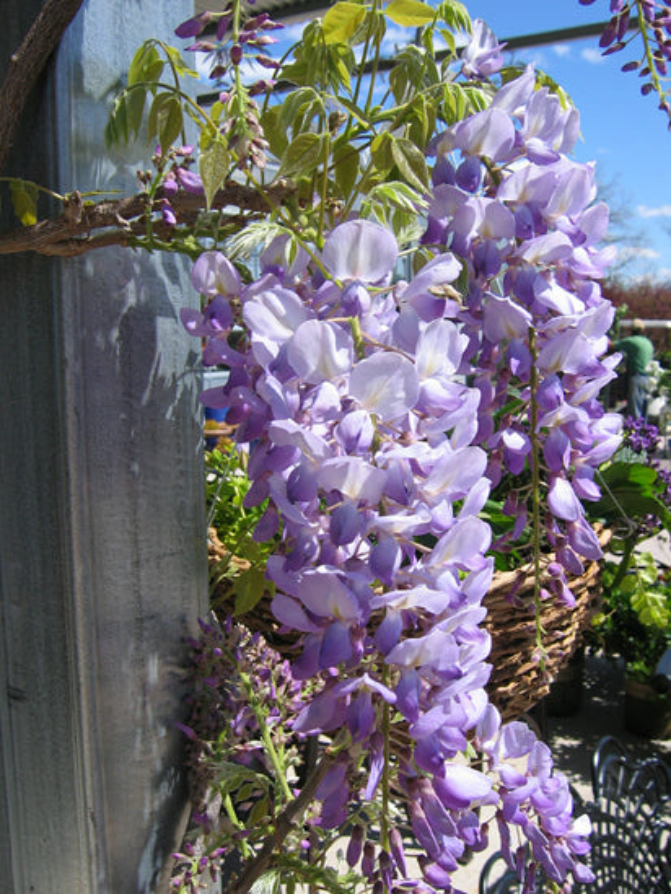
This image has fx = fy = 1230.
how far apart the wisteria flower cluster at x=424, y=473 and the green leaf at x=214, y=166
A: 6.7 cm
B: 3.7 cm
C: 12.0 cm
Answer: C
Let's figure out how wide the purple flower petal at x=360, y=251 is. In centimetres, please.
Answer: 2.2 cm.
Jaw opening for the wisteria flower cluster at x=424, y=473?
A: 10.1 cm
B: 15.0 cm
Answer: A
